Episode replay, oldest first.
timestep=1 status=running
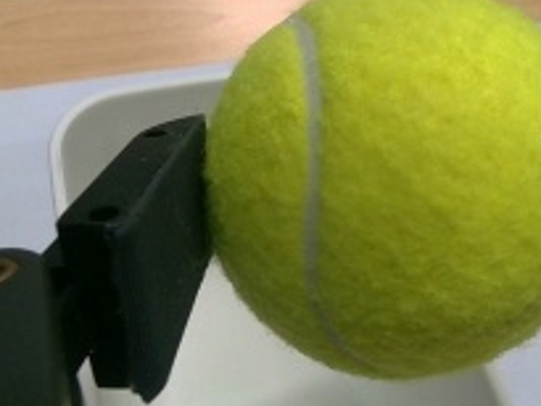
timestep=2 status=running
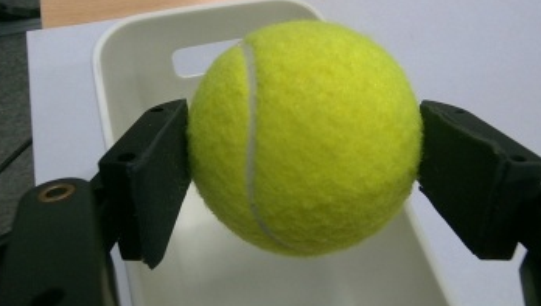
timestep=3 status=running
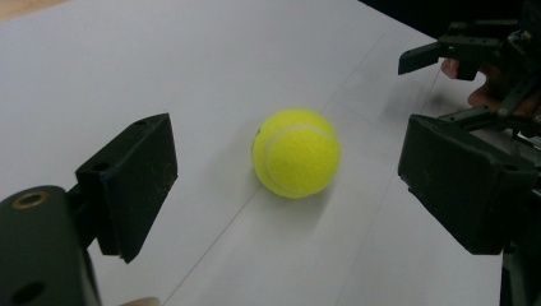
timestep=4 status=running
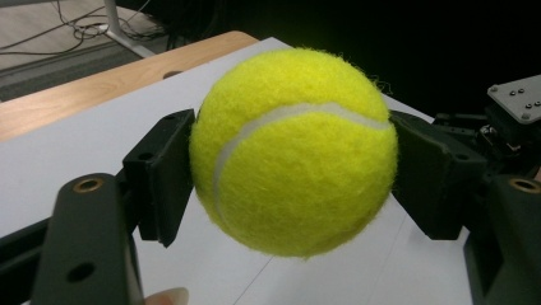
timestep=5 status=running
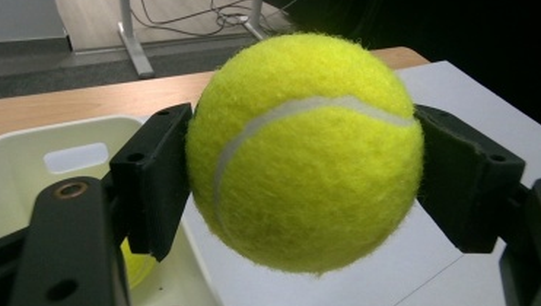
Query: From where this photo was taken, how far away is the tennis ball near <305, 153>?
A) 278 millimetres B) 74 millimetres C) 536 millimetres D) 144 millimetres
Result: B
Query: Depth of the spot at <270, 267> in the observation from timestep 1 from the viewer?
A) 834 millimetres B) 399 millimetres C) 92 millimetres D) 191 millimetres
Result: C
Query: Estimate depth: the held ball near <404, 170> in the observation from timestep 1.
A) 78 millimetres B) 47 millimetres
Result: A
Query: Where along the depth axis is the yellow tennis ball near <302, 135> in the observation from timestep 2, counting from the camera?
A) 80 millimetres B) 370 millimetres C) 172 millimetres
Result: A
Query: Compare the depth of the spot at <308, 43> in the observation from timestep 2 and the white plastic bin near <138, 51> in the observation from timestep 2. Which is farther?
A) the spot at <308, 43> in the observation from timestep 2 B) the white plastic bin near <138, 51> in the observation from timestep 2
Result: B
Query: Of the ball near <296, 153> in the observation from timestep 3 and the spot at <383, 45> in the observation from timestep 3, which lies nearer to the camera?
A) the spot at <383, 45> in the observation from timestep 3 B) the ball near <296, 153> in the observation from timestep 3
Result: B
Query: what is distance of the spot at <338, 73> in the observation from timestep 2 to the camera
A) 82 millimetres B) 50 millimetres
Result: A
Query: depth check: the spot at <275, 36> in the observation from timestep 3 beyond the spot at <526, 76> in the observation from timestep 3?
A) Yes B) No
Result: A
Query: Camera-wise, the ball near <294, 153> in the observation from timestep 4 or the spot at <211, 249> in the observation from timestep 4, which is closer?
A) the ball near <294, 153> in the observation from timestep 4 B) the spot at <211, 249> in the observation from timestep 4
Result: A
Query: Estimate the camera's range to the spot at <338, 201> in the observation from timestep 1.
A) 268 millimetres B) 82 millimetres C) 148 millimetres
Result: B
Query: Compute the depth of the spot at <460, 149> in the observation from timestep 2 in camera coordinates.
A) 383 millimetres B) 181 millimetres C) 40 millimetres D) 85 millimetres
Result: D
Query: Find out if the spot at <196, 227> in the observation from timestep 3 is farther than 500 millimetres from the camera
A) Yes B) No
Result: B
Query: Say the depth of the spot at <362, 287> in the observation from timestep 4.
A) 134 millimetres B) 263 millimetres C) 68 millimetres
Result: B
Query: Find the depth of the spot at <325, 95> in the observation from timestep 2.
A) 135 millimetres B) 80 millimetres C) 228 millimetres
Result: B
